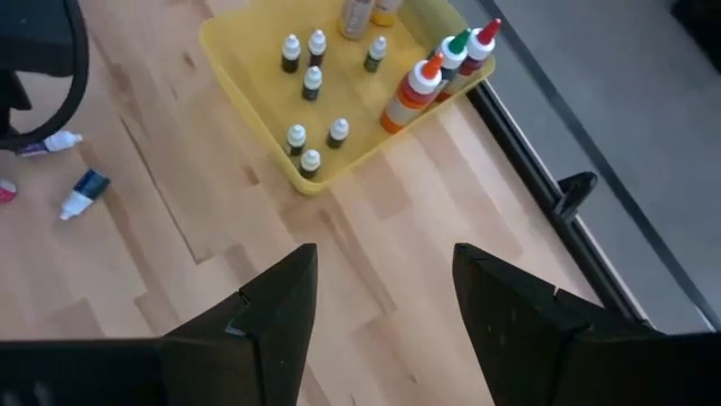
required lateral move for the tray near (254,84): Left
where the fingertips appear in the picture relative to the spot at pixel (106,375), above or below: Above
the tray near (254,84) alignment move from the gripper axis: Left 0.123m / up 0.034m
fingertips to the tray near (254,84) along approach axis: 0.317m
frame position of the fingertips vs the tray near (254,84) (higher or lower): Lower
